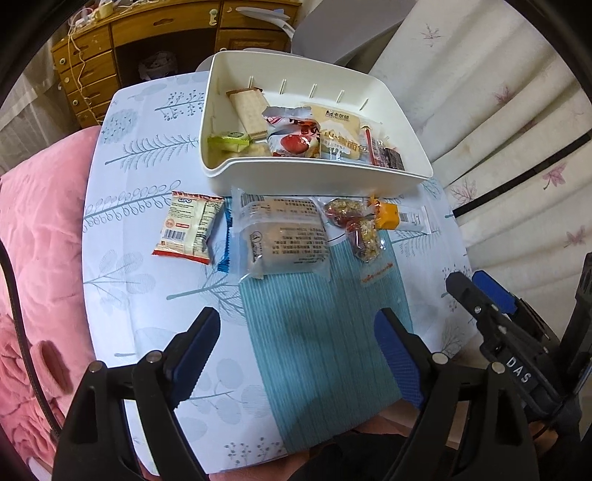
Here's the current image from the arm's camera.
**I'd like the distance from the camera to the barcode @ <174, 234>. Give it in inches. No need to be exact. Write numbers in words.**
Nine inches

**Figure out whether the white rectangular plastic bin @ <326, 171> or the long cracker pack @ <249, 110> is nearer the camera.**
The white rectangular plastic bin

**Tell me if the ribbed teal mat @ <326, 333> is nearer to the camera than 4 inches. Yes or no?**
No

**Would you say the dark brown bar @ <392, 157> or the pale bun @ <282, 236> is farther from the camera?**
The dark brown bar

